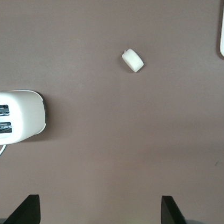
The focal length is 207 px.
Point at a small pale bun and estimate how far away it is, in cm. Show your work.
Location: (132, 59)
Edge pixels: (123, 51), (141, 68)
Size in the image = √((141 - 123)² + (68 - 51)²) = 25 px
True size ≈ 6.8 cm
Distance = focal length · true size / size in the image = 207 · 6.8 / 25 = 56.3 cm
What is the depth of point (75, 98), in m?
0.633
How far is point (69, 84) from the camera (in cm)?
62.6
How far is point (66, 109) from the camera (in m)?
0.641
